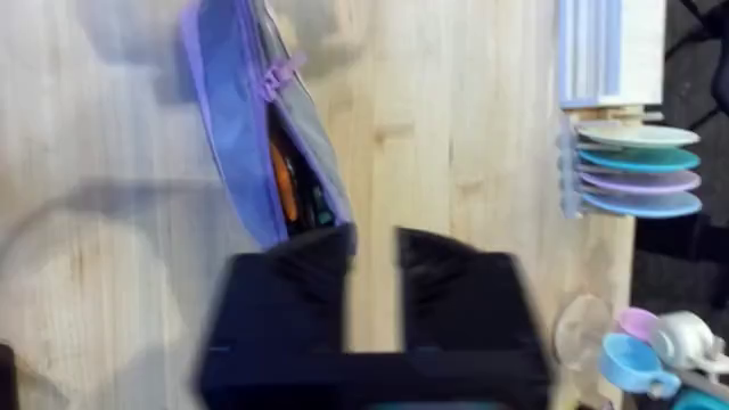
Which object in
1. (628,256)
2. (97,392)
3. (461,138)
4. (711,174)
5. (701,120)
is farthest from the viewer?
(711,174)

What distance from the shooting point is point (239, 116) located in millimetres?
282

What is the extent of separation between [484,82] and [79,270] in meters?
0.416

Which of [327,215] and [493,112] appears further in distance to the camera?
[493,112]

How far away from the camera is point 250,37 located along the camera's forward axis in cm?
27.1

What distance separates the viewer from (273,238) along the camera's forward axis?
280mm

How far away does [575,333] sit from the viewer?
1.795 feet

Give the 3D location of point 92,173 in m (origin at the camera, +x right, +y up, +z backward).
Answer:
(-0.209, 0.019, -0.315)

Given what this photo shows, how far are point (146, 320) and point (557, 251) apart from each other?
463mm

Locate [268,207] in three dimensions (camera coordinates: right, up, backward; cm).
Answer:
(-6.7, -0.6, -27.4)

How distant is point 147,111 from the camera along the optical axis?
1.065 ft

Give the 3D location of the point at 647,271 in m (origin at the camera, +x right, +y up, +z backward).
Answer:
(1.407, -0.368, -2.107)

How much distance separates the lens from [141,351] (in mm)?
342

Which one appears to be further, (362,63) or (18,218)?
(362,63)

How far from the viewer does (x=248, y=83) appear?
273 millimetres

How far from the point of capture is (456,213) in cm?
45.7

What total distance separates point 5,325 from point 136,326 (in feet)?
0.275

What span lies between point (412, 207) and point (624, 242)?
0.352 m

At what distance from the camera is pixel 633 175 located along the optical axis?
446 mm

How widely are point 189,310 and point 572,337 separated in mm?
468

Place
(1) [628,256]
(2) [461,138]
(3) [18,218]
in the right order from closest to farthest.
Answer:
(3) [18,218], (2) [461,138], (1) [628,256]

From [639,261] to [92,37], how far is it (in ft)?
7.820

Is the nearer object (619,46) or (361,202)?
(361,202)
